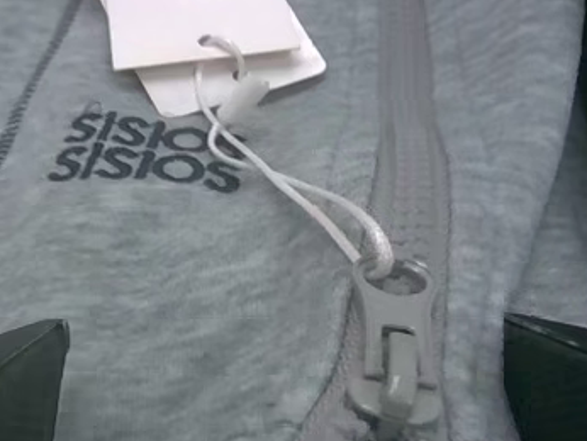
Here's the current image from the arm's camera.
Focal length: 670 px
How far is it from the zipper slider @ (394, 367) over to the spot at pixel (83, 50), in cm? 10.5
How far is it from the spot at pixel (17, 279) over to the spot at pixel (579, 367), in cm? 8.7
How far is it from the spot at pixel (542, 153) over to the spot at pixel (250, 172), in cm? 5.0
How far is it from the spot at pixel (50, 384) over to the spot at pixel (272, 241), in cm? 4.4
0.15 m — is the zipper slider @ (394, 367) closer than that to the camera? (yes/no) Yes
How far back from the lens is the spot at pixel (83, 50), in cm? 15.1
